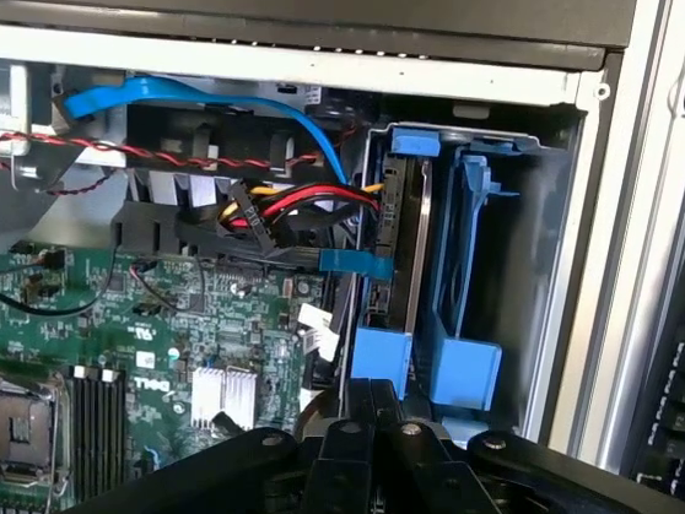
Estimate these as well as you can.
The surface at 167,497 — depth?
approx. 3.2 in
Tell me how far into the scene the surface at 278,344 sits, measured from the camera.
approx. 13.1 in
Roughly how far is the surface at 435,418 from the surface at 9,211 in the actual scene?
approx. 9.5 in
